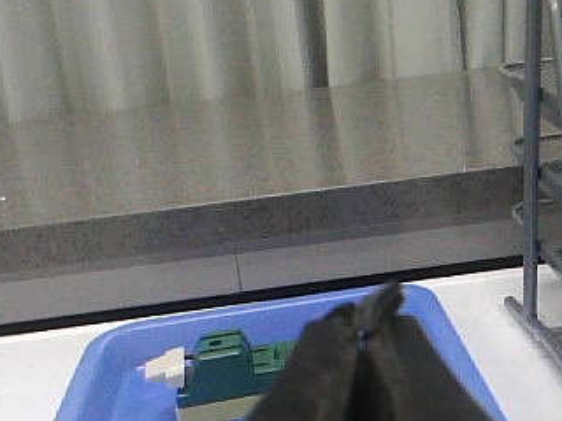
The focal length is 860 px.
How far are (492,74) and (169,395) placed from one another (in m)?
0.791

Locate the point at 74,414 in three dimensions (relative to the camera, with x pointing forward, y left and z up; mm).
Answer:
(559, 127, -127)

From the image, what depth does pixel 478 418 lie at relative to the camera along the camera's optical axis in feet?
0.285

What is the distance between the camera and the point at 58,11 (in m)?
1.330

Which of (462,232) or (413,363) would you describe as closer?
(413,363)

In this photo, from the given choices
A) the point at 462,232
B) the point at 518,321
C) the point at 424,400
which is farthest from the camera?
the point at 462,232

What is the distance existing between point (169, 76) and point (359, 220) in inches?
26.95

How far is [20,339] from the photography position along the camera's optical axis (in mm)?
764

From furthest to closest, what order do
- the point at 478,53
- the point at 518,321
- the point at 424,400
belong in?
1. the point at 478,53
2. the point at 518,321
3. the point at 424,400

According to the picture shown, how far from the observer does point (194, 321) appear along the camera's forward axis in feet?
2.211

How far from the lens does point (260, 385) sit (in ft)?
1.871

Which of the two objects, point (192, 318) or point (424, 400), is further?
point (192, 318)

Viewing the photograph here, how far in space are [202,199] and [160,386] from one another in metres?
0.190

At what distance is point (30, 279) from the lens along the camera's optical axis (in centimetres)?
77.1

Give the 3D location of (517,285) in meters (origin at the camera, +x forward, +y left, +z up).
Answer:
(0.717, -0.200, -0.063)

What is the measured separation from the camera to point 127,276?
77.2cm

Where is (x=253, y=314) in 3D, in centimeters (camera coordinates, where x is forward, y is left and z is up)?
(67.2, 2.1, -8.0)

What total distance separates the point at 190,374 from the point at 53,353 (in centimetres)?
20.4

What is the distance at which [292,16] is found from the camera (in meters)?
1.280

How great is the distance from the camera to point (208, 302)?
2.567ft

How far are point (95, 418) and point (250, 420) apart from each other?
51.5 centimetres

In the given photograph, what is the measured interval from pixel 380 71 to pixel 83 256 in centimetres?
70.2
